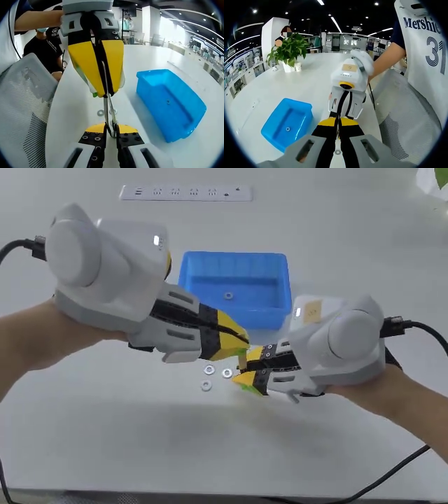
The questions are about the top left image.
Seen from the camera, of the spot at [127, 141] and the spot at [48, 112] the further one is the spot at [48, 112].
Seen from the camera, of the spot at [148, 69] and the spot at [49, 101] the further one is the spot at [148, 69].
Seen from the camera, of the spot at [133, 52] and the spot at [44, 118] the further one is the spot at [133, 52].
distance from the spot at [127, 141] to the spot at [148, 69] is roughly 30.0 cm
